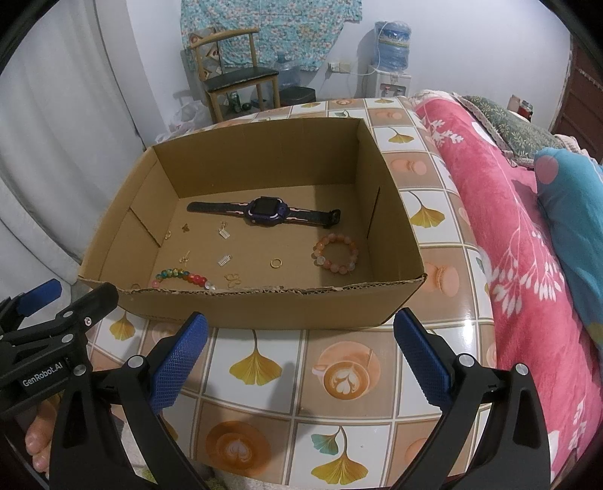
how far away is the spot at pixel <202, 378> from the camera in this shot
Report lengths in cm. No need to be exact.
Its depth is about 20 cm.
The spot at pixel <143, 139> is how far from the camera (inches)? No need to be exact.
Close to 51 in.
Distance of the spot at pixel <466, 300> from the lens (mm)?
I'd say 204 mm.
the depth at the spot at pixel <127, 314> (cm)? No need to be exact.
Roughly 24 cm from the viewpoint.
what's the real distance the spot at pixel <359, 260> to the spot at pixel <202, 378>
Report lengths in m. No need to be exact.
That's roughly 0.22 m.
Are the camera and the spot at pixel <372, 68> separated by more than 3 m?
No.
